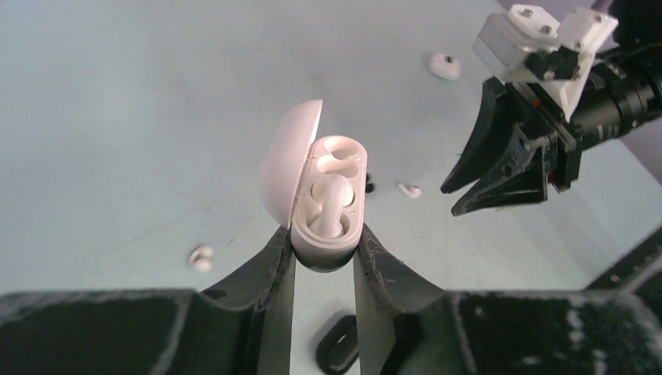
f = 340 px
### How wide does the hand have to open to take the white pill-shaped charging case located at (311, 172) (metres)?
~0.039 metres

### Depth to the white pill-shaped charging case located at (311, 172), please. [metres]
~0.127 metres

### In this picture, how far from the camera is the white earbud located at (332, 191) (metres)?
~0.118 metres

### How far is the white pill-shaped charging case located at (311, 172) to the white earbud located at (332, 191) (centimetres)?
~1.4 centimetres

